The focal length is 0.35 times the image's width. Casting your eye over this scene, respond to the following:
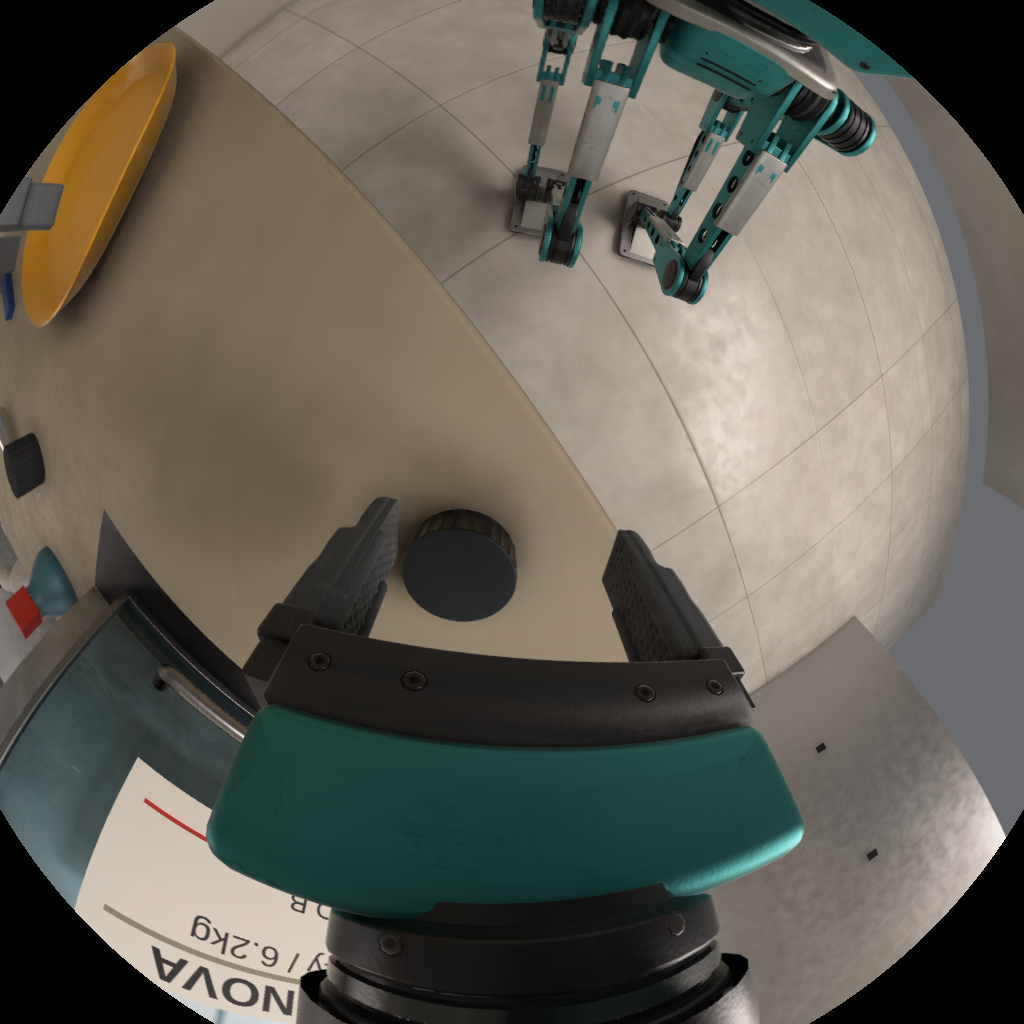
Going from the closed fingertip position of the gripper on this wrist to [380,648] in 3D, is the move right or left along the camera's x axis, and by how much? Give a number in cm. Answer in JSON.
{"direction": "left", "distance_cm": 2.2}

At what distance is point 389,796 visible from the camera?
1.38 inches

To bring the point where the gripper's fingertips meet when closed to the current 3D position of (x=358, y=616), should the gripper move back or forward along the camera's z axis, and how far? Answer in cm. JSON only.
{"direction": "back", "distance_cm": 5.3}

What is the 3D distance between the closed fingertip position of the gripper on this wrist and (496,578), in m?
0.034

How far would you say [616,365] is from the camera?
85.3 cm

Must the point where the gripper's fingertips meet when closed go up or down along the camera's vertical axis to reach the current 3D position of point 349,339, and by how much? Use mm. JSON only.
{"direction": "up", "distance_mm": 97}

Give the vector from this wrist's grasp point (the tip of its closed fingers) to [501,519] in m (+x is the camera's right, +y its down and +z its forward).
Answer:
(-0.003, -0.009, 0.036)

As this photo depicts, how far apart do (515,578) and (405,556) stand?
0.057m

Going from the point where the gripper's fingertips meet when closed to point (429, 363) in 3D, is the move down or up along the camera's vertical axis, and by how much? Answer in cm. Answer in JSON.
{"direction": "up", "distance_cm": 8.3}

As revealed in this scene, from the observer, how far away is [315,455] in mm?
171

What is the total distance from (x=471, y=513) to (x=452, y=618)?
6.0cm

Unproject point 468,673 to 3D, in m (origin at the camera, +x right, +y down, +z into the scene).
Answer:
(-0.008, 0.029, 0.059)

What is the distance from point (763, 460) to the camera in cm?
96.6

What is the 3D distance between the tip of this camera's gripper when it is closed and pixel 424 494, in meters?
0.057

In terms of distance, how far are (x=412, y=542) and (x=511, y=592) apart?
0.057 m

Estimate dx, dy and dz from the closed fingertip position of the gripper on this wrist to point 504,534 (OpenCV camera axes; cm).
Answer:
(-0.2, -0.1, 3.5)

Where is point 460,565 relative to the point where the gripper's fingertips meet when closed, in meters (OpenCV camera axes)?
(-0.023, 0.013, 0.022)

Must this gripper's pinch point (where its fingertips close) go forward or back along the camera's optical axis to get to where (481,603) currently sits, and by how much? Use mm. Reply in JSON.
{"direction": "forward", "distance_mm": 33}

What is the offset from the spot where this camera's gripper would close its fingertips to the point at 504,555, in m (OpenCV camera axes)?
(-0.001, 0.008, 0.020)

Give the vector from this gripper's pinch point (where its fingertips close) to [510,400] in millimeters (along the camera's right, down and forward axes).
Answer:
(2, -66, 10)
